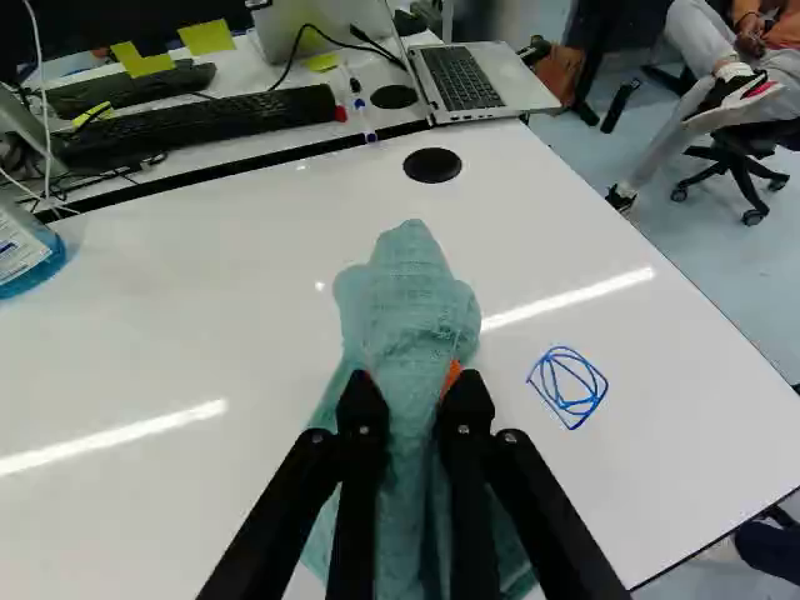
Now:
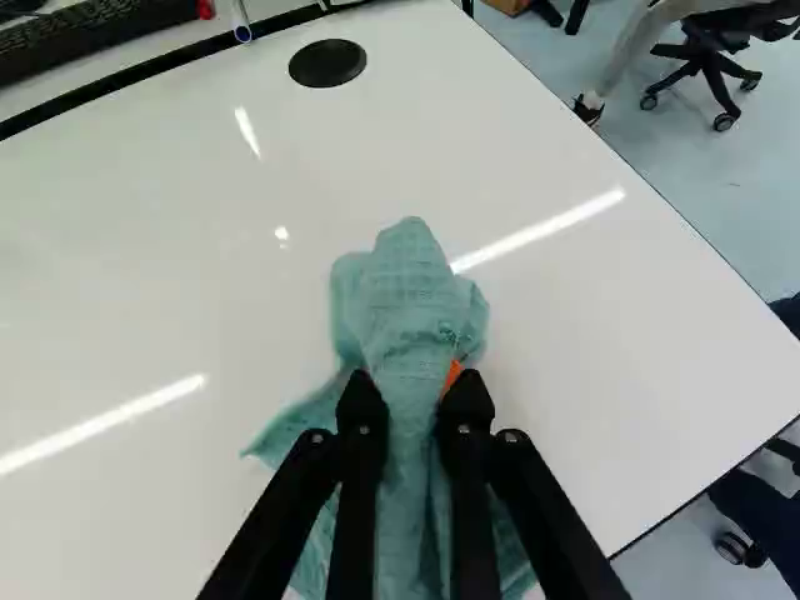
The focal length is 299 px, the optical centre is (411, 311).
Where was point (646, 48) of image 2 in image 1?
[679, 150]
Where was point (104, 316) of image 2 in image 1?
[265, 332]
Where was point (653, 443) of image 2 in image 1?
[693, 483]
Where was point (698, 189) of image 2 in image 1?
[728, 277]
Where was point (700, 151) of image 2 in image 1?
[730, 242]
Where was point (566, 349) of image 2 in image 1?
[622, 401]
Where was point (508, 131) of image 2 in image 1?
[571, 229]
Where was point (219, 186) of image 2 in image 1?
[352, 247]
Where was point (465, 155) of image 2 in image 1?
[538, 244]
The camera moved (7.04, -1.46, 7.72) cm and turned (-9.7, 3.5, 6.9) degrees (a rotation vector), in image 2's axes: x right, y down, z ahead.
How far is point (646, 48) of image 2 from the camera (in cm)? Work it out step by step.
Match in image 1: (679, 150)
Lens distortion: too large to triangulate
Estimated depth ≈ 103.7 cm
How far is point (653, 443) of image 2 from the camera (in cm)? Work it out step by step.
Match in image 1: (693, 483)
Lens distortion: too large to triangulate
Estimated depth ≈ 18.8 cm
